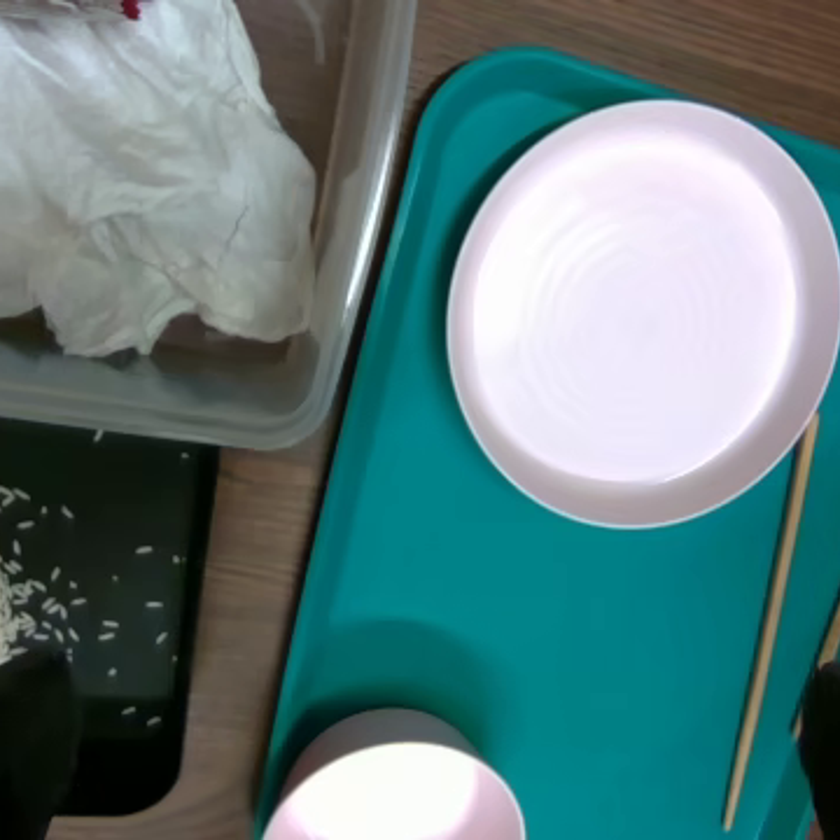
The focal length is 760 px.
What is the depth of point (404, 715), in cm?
36.6
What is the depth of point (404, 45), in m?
0.22
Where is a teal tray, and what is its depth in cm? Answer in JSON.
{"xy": [500, 617], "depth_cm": 37.1}
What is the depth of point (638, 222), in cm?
33.4
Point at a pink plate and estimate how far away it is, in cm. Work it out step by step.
Position in the image: (645, 313)
Edge pixels: (645, 103), (645, 526)
Apparent span = 526 − 103 = 423 px
True span ≈ 18.6 cm
Depth = focal length × true span / apparent span = 760 × 18.6 / 423 = 33.4 cm
